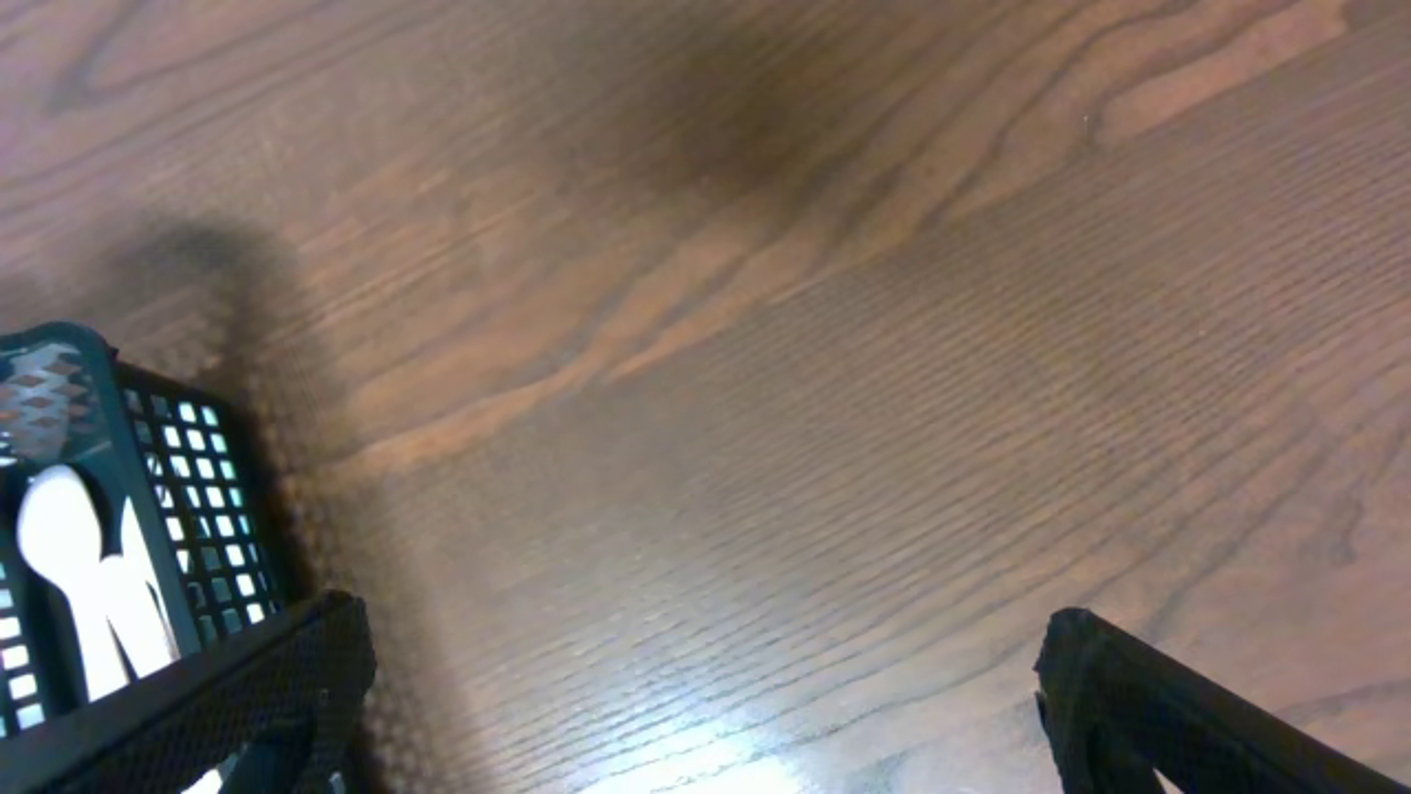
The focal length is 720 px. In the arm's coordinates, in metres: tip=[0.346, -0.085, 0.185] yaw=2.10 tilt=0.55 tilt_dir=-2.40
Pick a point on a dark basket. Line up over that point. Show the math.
Dark basket: at (80, 431)
Spot straight below the gripper: (762, 533)
Gap right in the image ≈ -0.291 m
Gap up in the image ≈ 0.038 m
Image right, in the arm's axes = (cos(yaw), sin(yaw)) = (cos(2.10), sin(2.10)) = (-0.505, 0.863)
Image up, in the arm's axes = (-sin(yaw), cos(yaw)) = (-0.863, -0.505)
Move = gap right × image right + gap up × image up = -0.291 × (-0.505, 0.863) + 0.038 × (-0.863, -0.505) = (0.114, -0.270) m
Target = tip + move = (0.346, -0.085) + (0.114, -0.270) = (0.460, -0.355) m
Distance to move = √(0.114² + (-0.270)²) = 0.293 m
Lined up to begin with (within 0.02 m)? 0.293 ≥ 0.02, so no
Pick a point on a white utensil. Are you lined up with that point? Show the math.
White utensil: at (60, 537)
Spot straight below the gripper: (762, 533)
Gap right in the image ≈ -0.301 m
Gap up in the image ≈ -0.007 m
Image right, in the arm's axes = (cos(yaw), sin(yaw)) = (cos(2.10), sin(2.10)) = (-0.505, 0.863)
Image up, in the arm's axes = (-sin(yaw), cos(yaw)) = (-0.863, -0.505)
Move = gap right × image right + gap up × image up = -0.301 × (-0.505, 0.863) + (-0.007) × (-0.863, -0.505) = (0.158, -0.256) m
Target = tip + move = (0.346, -0.085) + (0.158, -0.256) = (0.504, -0.341) m
Distance to move = √(0.158² + (-0.256)²) = 0.301 m
Lined up (within 0.02 m)? 0.301 ≥ 0.02, so no
